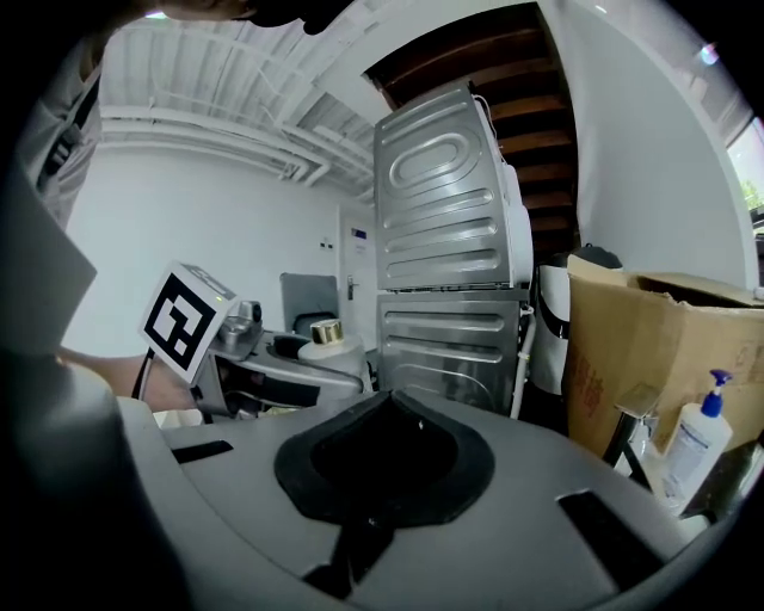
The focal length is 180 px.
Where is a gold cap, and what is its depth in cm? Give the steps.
Pixel: (327, 332)
Endpoints: (311, 334), (342, 329)
Size in pixels = √((342 - 311)² + (334 - 329)²) = 31 px
Actual size ≈ 3.0 cm
Distance = focal length · actual size / size in pixels = 180 · 3.0 / 31 = 17.4 cm
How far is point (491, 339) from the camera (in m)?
0.46
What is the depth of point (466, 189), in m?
0.46
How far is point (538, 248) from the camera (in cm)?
160.8
